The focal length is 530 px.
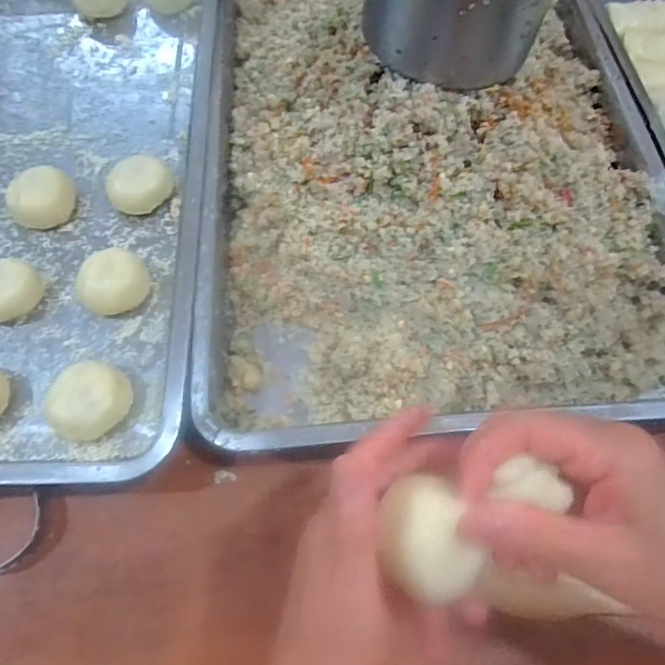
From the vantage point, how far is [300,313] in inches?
16.88

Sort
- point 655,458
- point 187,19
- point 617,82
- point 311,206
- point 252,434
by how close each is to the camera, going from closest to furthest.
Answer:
point 655,458, point 252,434, point 311,206, point 617,82, point 187,19

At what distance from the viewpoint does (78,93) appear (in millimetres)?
560

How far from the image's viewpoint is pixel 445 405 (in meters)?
0.376

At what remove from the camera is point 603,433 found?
0.196m

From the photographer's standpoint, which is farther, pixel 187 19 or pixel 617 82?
pixel 187 19

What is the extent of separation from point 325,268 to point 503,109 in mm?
188

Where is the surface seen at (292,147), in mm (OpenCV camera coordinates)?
(-33, -155, 444)

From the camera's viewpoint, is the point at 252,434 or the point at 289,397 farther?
the point at 289,397

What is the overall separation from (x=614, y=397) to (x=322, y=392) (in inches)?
8.67

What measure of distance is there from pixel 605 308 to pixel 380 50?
0.834ft

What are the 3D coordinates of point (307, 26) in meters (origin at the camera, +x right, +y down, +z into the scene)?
(-0.024, -0.294, 0.505)

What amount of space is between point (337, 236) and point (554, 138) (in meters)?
0.192

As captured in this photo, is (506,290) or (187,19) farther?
(187,19)

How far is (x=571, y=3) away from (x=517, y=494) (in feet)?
1.892

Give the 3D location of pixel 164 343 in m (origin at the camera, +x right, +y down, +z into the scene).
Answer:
(-0.135, 0.008, 0.435)

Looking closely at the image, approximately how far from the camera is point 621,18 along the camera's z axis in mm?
571

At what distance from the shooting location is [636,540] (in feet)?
0.612

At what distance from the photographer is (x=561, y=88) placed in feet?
1.517

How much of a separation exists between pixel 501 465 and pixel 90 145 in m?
0.505

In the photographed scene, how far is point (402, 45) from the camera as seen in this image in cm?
38.6

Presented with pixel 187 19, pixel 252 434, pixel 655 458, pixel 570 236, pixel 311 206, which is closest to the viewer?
pixel 655 458

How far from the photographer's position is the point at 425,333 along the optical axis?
387 mm
